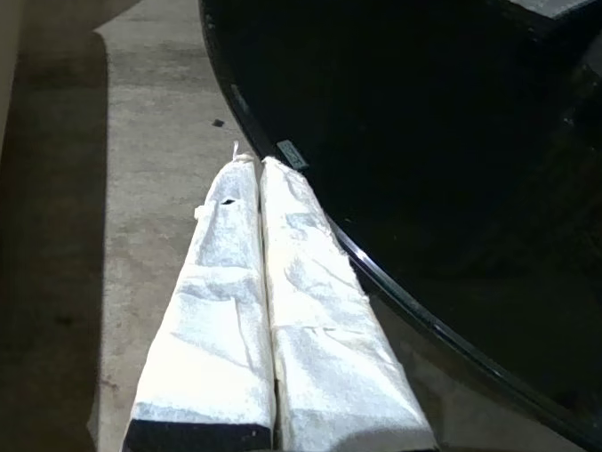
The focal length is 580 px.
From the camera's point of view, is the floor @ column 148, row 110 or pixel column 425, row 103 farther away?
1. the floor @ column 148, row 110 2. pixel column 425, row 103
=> 1.
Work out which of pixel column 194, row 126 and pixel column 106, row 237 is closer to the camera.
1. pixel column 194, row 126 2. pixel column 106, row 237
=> 2.
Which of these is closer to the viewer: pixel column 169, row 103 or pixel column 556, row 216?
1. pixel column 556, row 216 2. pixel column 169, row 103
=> 1.
